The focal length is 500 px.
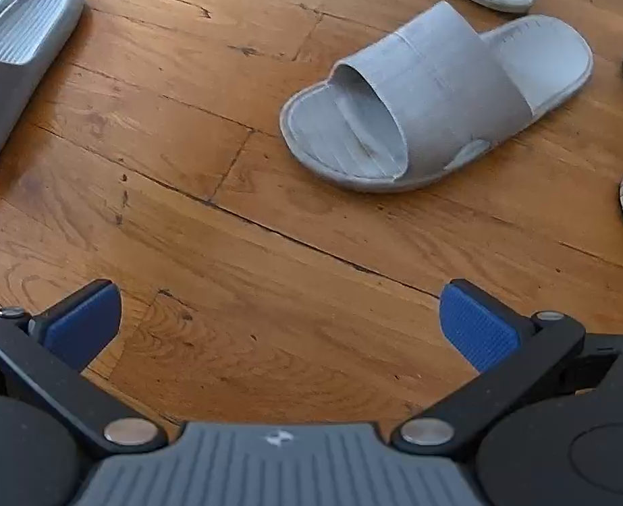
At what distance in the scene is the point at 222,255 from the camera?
0.995ft

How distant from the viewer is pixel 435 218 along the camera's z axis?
311 mm

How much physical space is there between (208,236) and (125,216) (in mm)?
60

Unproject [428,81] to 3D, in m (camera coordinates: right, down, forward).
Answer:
(0.074, -0.104, 0.288)

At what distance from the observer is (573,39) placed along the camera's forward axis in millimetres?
344

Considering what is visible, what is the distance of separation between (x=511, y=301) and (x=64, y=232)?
0.293 m

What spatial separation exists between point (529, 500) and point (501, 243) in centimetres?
27.5

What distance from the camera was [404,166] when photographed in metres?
0.303

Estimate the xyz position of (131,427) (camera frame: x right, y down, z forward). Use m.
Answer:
(-0.024, 0.025, 0.061)

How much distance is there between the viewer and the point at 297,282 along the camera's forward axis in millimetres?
298

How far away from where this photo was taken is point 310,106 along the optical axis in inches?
12.70

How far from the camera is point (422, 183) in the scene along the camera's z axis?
308mm

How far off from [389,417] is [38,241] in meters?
0.253

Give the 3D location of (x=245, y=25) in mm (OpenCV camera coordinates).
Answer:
(-52, -181, 363)

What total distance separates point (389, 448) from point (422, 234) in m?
0.259

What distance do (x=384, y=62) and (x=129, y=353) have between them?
0.237m

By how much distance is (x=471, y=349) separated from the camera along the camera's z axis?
0.373 ft

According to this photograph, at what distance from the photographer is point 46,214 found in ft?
1.026
